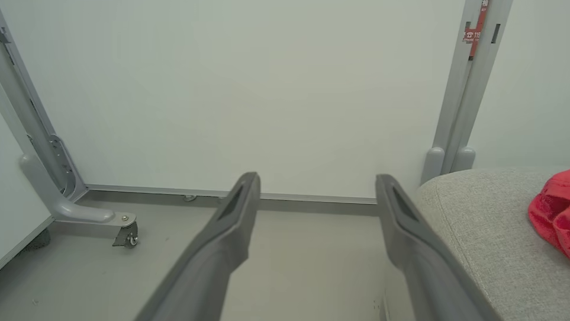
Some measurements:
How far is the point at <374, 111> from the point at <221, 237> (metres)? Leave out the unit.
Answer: 0.587
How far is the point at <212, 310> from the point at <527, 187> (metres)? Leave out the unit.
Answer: 0.397
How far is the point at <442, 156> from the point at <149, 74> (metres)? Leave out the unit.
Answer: 0.675
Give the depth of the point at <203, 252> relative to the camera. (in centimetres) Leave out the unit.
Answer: 7.7
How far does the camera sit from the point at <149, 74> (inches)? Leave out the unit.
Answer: 25.6
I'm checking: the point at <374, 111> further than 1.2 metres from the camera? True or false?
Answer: false
